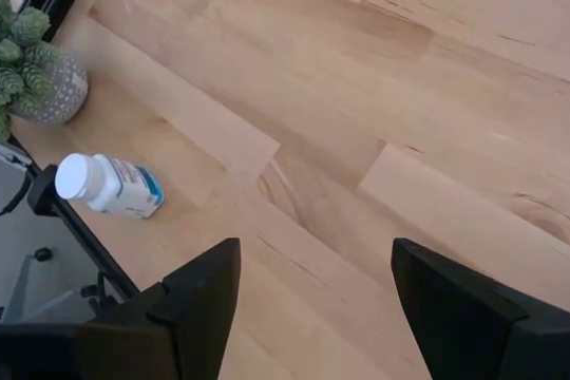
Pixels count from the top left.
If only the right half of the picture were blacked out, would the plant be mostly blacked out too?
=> No
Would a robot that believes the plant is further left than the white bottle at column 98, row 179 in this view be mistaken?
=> No
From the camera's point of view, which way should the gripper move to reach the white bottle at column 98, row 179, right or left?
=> Left
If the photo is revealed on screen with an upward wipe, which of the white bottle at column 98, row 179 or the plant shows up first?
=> The white bottle
